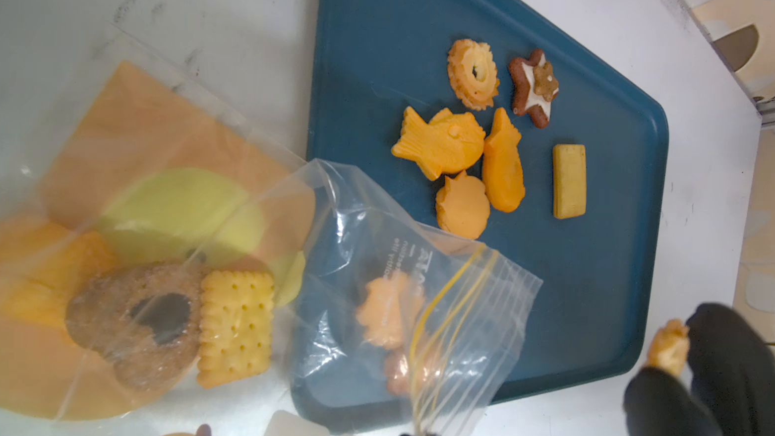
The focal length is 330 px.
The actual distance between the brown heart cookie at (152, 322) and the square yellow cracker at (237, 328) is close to 0.03 metres.
